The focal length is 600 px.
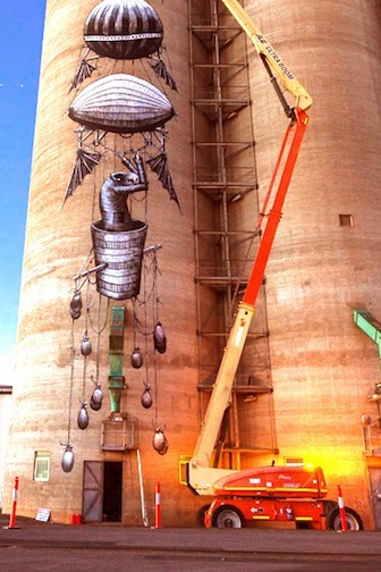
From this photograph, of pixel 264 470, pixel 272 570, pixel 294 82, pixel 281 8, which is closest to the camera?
pixel 272 570

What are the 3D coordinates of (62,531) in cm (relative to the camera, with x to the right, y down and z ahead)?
(-352, 674, 1759)

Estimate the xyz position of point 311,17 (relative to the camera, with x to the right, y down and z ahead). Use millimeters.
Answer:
(5939, -13202, 28221)

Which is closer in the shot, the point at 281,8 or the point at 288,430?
the point at 288,430

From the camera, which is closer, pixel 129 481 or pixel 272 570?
pixel 272 570

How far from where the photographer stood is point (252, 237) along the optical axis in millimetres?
26811

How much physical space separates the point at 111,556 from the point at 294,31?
24999mm

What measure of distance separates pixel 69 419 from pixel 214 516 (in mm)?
6476

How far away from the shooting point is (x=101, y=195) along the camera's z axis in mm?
25404

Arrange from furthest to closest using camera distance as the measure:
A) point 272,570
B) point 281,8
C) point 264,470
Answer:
point 281,8, point 264,470, point 272,570

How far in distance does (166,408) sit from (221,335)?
3.97m

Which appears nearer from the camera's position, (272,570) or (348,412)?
(272,570)

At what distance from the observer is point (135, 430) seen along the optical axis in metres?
22.6

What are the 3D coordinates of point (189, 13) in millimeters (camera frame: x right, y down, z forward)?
(-39, -14854, 31428)

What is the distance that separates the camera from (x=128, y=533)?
17.0 metres

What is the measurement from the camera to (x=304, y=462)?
21.9m

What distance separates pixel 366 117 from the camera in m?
26.8

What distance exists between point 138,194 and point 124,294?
14.8 feet

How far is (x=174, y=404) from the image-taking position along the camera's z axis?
23501 millimetres

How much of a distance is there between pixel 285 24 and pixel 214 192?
9.16m

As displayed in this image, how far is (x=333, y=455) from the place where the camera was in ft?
73.3

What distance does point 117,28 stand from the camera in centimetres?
2764

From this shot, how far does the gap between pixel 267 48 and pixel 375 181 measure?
24.5 feet
